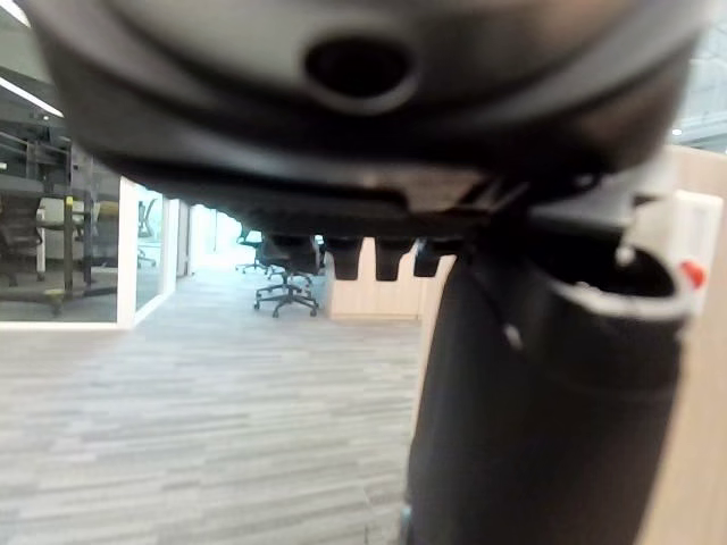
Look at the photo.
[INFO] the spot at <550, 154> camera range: 4.8 centimetres.
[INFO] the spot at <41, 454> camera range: 106.7 centimetres.
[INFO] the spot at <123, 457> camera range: 110.3 centimetres.
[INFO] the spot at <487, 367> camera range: 5.4 centimetres.
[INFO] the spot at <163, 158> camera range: 4.8 centimetres.
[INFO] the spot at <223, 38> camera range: 3.9 centimetres.
